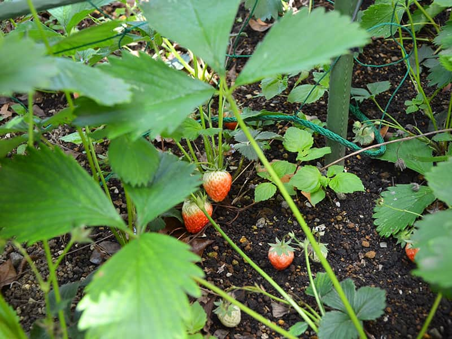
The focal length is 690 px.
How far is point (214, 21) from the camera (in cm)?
50.5
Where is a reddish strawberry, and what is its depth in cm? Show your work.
Position in the image: (195, 216)
Edge pixels: (192, 233), (195, 202)
Size in the image = sqrt((195 - 192)**2 + (233 - 202)**2) = 31 px
Physical size ~ 2.8 cm
Distance from the camera = focal length * physical size / size in the image = 690 * 2.8 / 31 = 62.3 cm
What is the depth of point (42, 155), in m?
0.497
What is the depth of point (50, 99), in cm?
84.6
